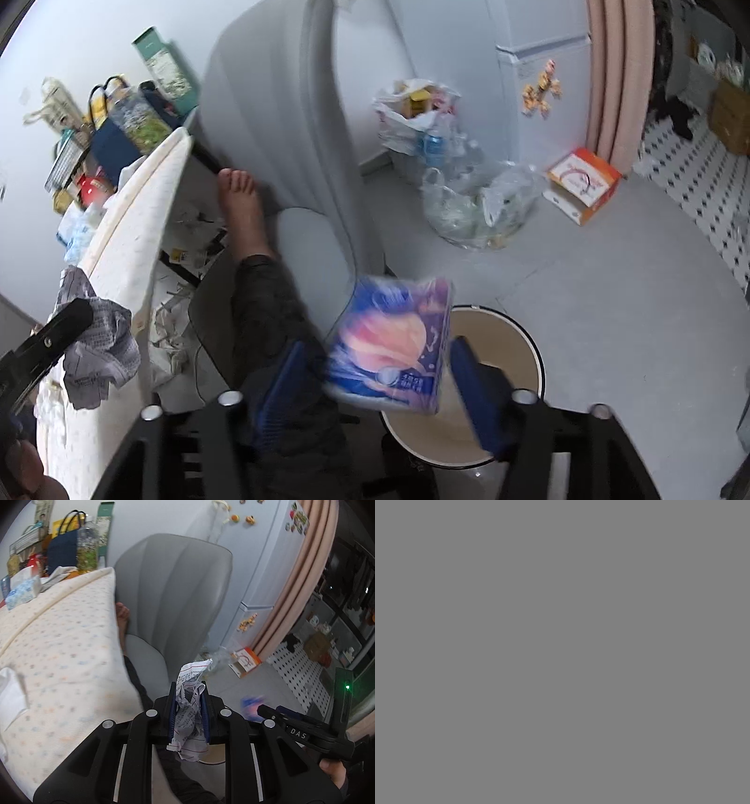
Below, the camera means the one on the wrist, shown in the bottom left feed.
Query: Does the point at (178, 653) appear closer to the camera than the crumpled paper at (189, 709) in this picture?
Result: Nope.
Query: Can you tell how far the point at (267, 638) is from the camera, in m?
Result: Estimated at 1.156 m.
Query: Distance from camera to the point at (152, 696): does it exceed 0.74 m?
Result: Nope.
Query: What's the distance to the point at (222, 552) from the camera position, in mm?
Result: Approximately 348 mm.
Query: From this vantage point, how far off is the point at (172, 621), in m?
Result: Depth: 0.491 m.
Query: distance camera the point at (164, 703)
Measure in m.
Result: That's 0.087 m.
